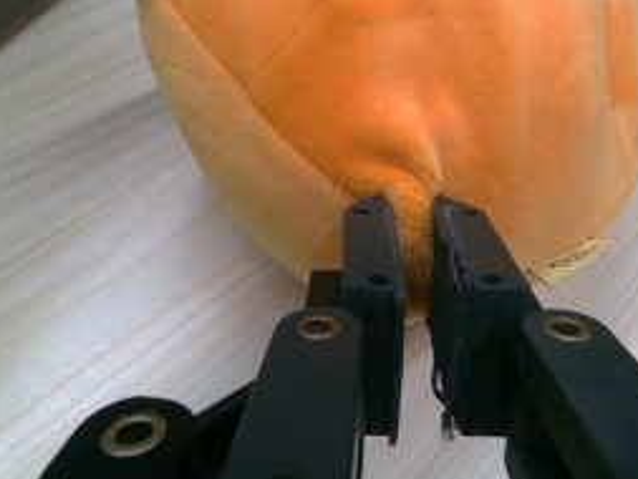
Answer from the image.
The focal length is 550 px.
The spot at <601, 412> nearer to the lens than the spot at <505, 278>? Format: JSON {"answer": true}
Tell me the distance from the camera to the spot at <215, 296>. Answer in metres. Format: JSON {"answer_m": 0.171}
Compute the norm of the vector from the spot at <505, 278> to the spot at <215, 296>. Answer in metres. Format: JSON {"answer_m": 0.111}
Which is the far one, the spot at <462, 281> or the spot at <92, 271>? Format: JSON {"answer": "spot at <92, 271>"}
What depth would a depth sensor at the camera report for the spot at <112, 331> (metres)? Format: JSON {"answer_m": 0.164}
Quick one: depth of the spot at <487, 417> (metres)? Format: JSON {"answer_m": 0.081}
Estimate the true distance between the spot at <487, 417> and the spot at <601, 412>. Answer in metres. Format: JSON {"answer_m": 0.027}
